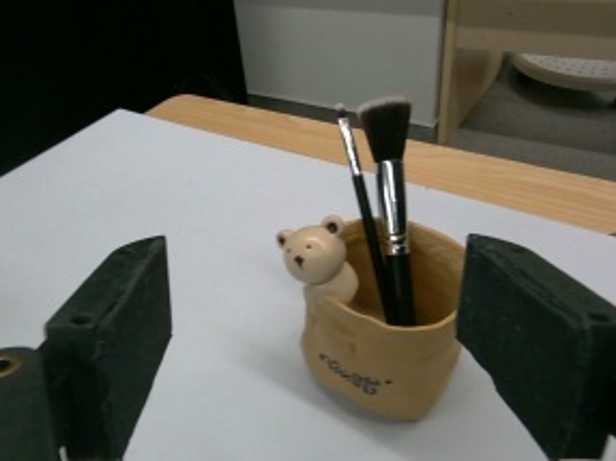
which nearer the spot at pixel column 346, row 176 or the tan cup at column 380, row 352:
the tan cup at column 380, row 352
dist the spot at pixel column 533, row 198 to the tan cup at column 380, row 352:
10.2 inches
true distance the spot at pixel column 286, row 241 to the spot at pixel column 466, row 56:
58.3 inches
depth at the spot at pixel column 533, row 198:
15.5 inches
distance the spot at pixel column 67, row 95 to the spot at pixel column 346, row 176:
41.5 inches
the spot at pixel column 11, row 80 / the spot at pixel column 423, row 28 distance:
42.8 inches
how much farther the spot at pixel column 423, row 28 is than the spot at pixel column 67, row 95:
6.9 inches
more distant: the spot at pixel column 466, row 56 or the spot at pixel column 286, row 241:
the spot at pixel column 466, row 56
